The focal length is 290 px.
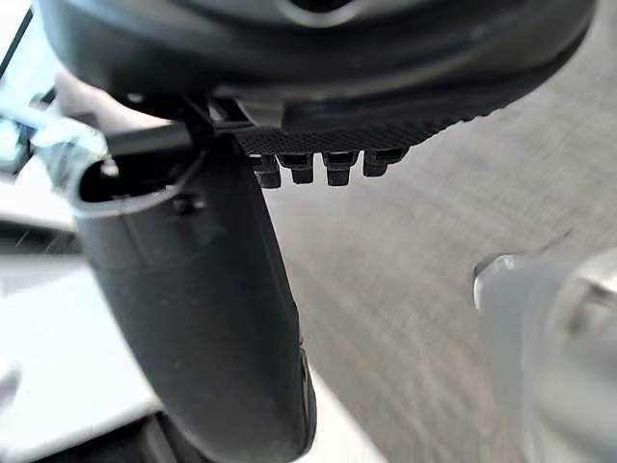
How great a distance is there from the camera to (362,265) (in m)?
0.679

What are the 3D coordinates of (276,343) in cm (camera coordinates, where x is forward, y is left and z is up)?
(7.9, 1.0, -2.9)

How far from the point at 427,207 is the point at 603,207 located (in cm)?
28.9

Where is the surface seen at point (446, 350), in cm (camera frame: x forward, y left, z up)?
(56.3, -25.6, -22.2)

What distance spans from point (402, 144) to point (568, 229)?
2.022 feet

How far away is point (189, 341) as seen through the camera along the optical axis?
0.064 m

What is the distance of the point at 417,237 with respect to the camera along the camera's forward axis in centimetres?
63.3

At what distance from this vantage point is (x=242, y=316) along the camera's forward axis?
68 mm

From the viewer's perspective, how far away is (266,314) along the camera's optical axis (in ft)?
0.243

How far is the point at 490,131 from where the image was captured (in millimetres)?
605

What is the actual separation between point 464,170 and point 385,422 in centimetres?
54.6

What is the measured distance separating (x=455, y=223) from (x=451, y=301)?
0.160m

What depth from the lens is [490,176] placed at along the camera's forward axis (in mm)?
591

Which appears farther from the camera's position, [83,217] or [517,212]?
[517,212]

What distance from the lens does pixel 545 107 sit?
0.566 m

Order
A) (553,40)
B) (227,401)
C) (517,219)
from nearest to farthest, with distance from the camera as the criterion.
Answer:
(553,40)
(227,401)
(517,219)

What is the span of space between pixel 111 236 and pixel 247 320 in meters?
0.034

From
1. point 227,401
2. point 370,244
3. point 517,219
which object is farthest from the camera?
point 370,244

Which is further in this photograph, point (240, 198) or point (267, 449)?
point (267, 449)

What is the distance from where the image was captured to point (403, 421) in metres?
0.577

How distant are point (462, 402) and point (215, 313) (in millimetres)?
627

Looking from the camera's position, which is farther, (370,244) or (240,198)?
(370,244)

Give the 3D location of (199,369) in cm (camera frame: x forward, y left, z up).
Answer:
(6.8, 2.7, -3.1)
